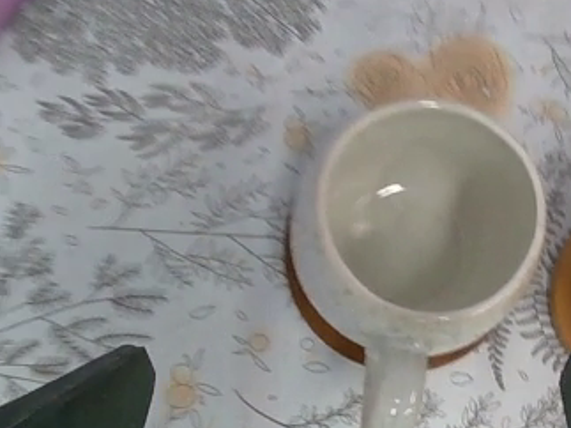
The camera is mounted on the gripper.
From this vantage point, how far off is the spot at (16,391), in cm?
31.5
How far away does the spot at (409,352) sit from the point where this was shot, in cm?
23.0
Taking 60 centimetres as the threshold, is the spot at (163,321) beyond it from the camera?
no
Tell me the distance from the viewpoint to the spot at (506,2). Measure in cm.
34.3
